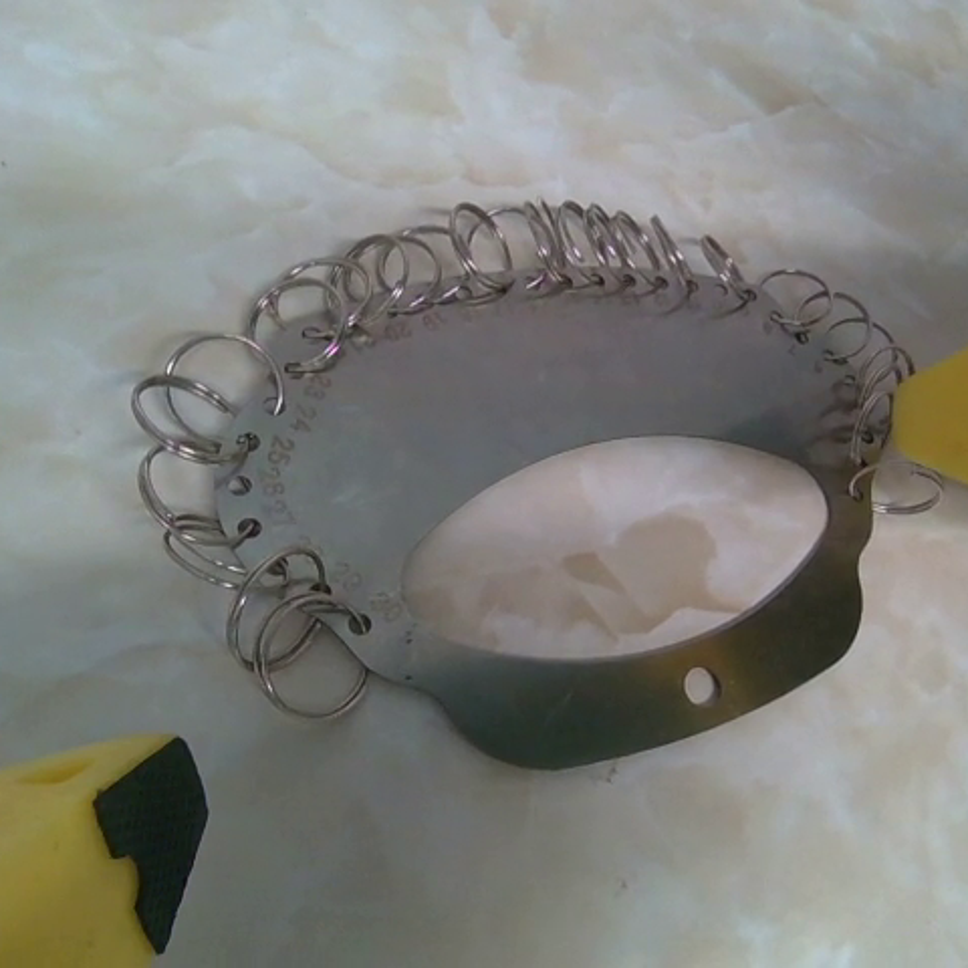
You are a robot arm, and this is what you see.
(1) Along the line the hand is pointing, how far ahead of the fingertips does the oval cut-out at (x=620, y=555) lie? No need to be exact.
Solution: About 4 inches along the axis.
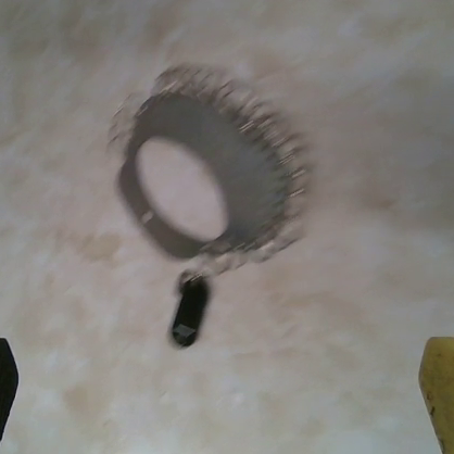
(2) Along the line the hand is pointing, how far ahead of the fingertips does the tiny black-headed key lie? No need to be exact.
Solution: About 6 inches along the axis.
